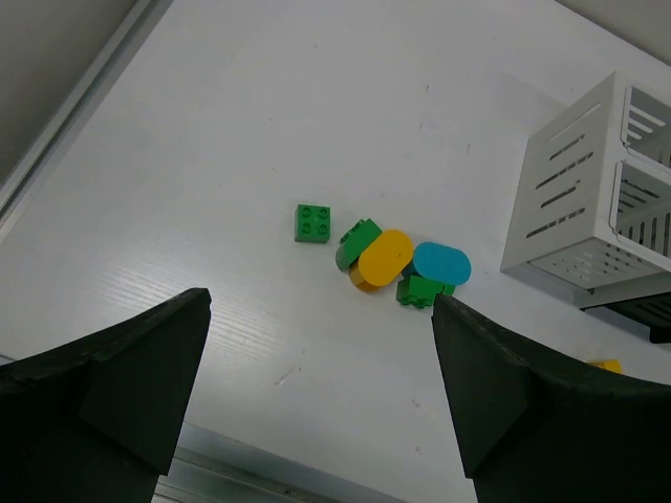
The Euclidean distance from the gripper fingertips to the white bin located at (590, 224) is 29.7cm.
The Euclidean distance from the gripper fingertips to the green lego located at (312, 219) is 25.0cm.
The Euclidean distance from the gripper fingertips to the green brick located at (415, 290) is 25.4cm.
